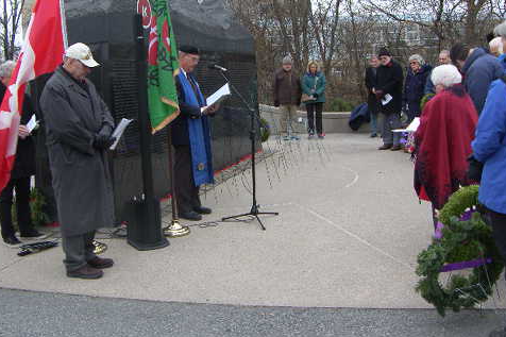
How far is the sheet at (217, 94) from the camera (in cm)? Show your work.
Edges: (206, 102), (230, 88)
Physical size ~ 27.5 cm
Size in pixels = sqrt((230 - 206)**2 + (102 - 88)**2) = 28 px
Focal length ~ 550 px
Distance = focal length * physical size / size in pixels = 550 * 27.5 / 28 = 540.2 cm
